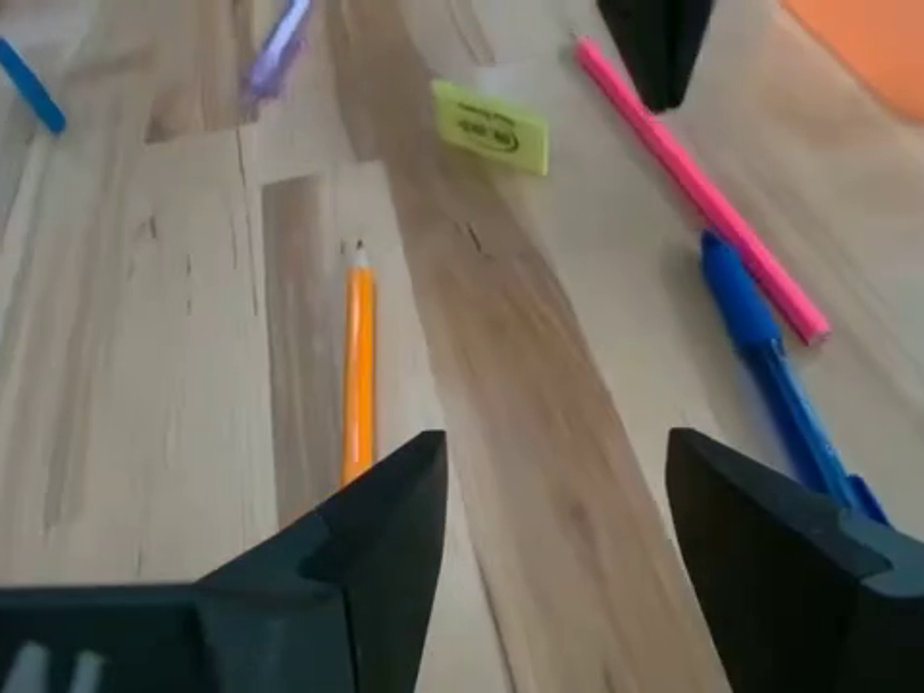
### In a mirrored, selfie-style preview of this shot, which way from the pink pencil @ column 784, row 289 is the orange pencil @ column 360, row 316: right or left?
Right

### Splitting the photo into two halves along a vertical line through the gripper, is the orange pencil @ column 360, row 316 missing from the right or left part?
Right

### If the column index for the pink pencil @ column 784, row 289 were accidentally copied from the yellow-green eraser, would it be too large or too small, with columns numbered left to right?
Too small

